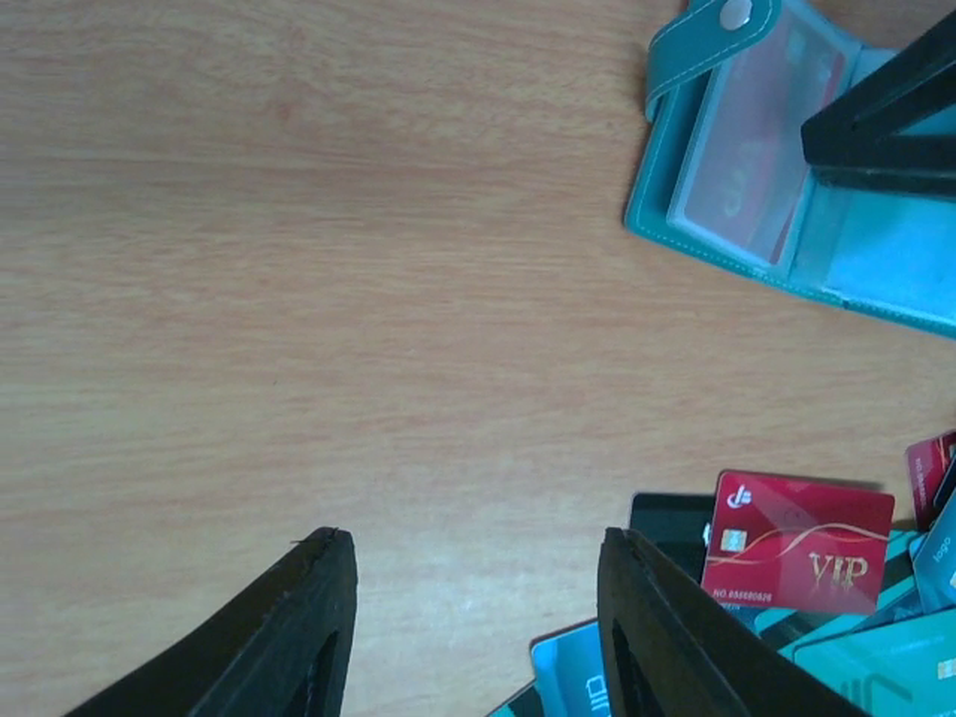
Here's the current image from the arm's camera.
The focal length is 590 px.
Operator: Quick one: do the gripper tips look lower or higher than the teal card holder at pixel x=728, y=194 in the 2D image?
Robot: lower
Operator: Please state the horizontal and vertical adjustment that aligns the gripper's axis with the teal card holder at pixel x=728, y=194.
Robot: right: 89 mm and up: 32 mm
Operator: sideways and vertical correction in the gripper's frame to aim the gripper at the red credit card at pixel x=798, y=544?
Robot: right: 134 mm and down: 106 mm
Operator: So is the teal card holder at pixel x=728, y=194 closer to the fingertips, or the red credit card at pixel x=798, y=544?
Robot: the teal card holder
